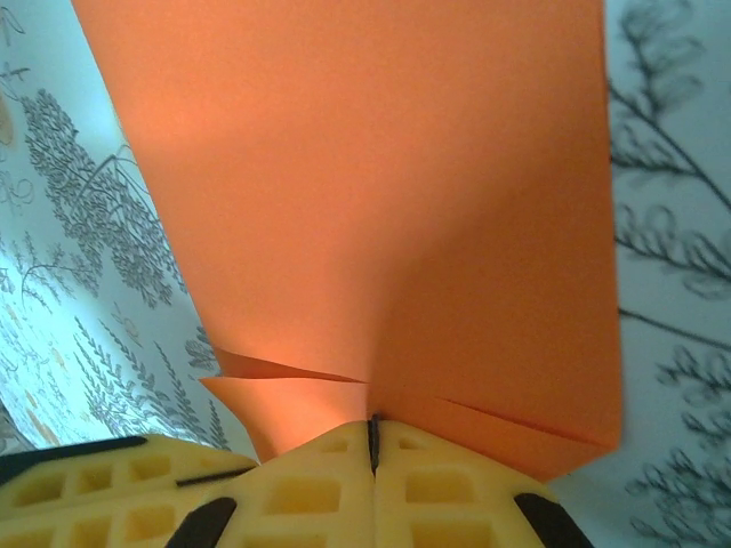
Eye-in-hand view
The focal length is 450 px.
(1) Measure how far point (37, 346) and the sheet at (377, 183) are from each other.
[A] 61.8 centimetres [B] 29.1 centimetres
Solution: [B]
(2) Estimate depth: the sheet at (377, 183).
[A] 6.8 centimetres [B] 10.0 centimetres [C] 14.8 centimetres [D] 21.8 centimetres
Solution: [A]
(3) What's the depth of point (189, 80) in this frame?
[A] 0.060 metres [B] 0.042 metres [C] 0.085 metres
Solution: [C]
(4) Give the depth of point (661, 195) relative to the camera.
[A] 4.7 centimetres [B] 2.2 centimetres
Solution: [A]
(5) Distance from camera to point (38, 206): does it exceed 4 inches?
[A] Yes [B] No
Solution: [A]
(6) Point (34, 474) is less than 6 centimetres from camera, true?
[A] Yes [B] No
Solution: [B]
